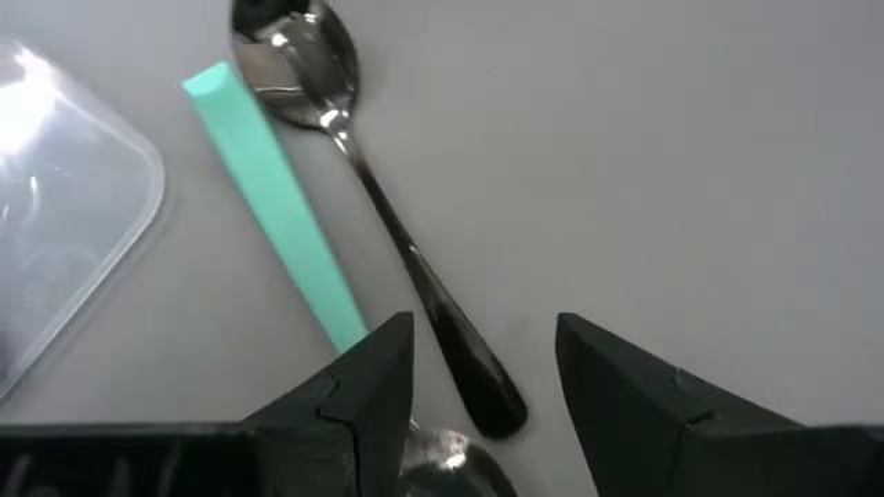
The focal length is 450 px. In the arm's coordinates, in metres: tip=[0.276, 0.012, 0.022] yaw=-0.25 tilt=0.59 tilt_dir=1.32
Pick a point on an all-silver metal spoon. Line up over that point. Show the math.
All-silver metal spoon: pixel (448, 320)
Going straight down, the gripper lands at: (479, 337)
Error right in the image ≈ -0.009 m
Error up in the image ≈ 0.005 m
Image right, in the arm's axes = (cos(yaw), sin(yaw)) = (cos(-0.25), sin(-0.25)) = (0.969, -0.247)
Image up, in the arm's axes = (-sin(yaw), cos(yaw)) = (0.247, 0.969)
Move = error right × image right + error up × image up = -0.009 × (0.969, -0.247) + 0.005 × (0.247, 0.969) = (-0.007, 0.007) m
New position = tip + move = (0.276, 0.012) + (-0.007, 0.007) = (0.269, 0.019) m
Distance to move = √((-0.007)² + 0.007²) = 0.010 m
Lined up already (within 0.02 m)? 0.010 < 0.02, so yes
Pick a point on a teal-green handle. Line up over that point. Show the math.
Teal-green handle: pixel (274, 207)
Going straight down, the gripper lands at: (479, 337)
Error right in the image ≈ -0.063 m
Error up in the image ≈ 0.039 m
Image right, in the arm's axes = (cos(yaw), sin(yaw)) = (cos(-0.25), sin(-0.25)) = (0.969, -0.247)
Image up, in the arm's axes = (-sin(yaw), cos(yaw)) = (0.247, 0.969)
Move = error right × image right + error up × image up = -0.063 × (0.969, -0.247) + 0.039 × (0.247, 0.969) = (-0.051, 0.053) m
New position = tip + move = (0.276, 0.012) + (-0.051, 0.053) = (0.225, 0.065) m
Distance to move = √((-0.051)² + 0.053²) = 0.074 m
Lined up already (within 0.02 m)? 0.074 ≥ 0.02, so no
